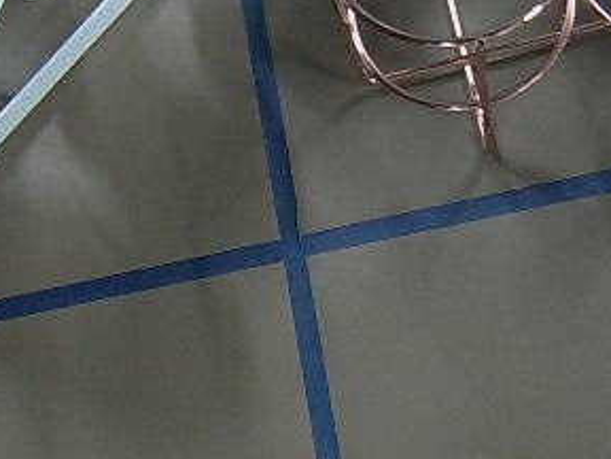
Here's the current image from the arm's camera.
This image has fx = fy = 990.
From the viewpoint of this photo, the spot at (x=168, y=411) is 16.7 in away.
The distance from the spot at (x=368, y=41) to the spot at (x=412, y=304) is 4.8 in.
Judging by eye, the spot at (x=412, y=304) is 16.3 in from the camera.
A string stretched from the spot at (x=151, y=353) to the spot at (x=478, y=217) would measure 6.0 in.
The camera is separated from the spot at (x=368, y=41) by 17.5 in.
